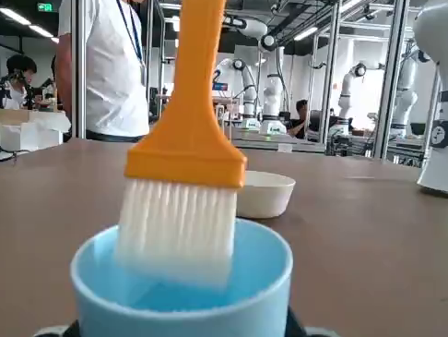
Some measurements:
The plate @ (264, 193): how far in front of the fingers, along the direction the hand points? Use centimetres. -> 29.8 centimetres
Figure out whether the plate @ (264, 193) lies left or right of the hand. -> Right
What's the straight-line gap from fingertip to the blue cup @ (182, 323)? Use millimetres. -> 76 millimetres
